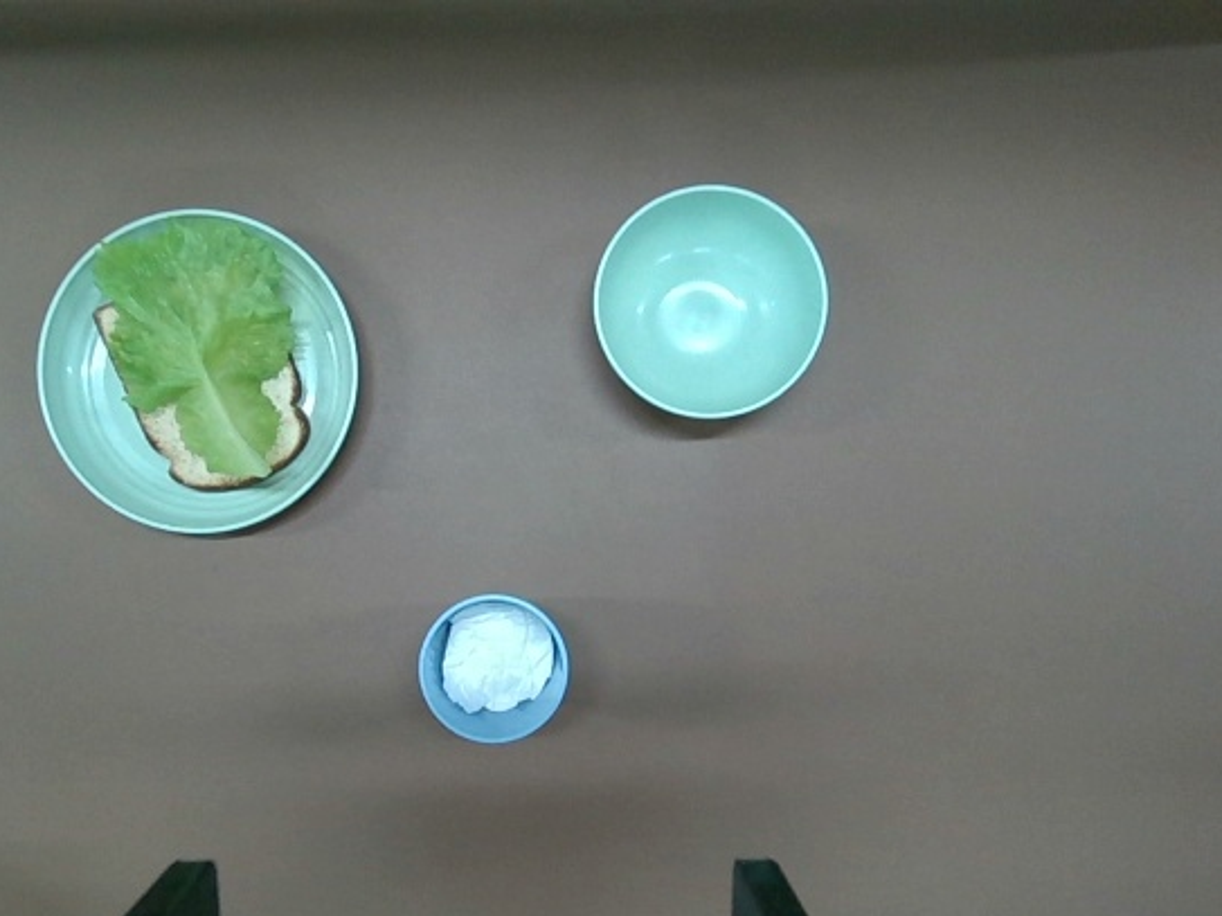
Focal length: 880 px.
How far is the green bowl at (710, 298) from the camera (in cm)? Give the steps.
True size ≈ 13.4 cm
Edge pixels: (711, 185), (711, 417)
Size in the image = 417 − 185 = 232 px
Distance = focal length × true size ÷ size in the image = 880 × 13.4 ÷ 232 = 50.8 cm
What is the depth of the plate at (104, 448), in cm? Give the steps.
True size ≈ 19.9 cm
Edge pixels: (39, 371), (356, 371)
Size in the image = 356 − 39 = 317 px
Distance = focal length × true size ÷ size in the image = 880 × 19.9 ÷ 317 = 55.2 cm
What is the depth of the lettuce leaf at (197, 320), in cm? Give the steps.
True size ≈ 16.2 cm
Edge pixels: (178, 222), (229, 474)
Size in the image = √((229 − 178)² + (474 − 222)²) = 257 px
Distance = focal length × true size ÷ size in the image = 880 × 16.2 ÷ 257 = 55.5 cm
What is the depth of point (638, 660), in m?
0.563
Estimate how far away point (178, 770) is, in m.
0.570
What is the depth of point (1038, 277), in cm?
54.9
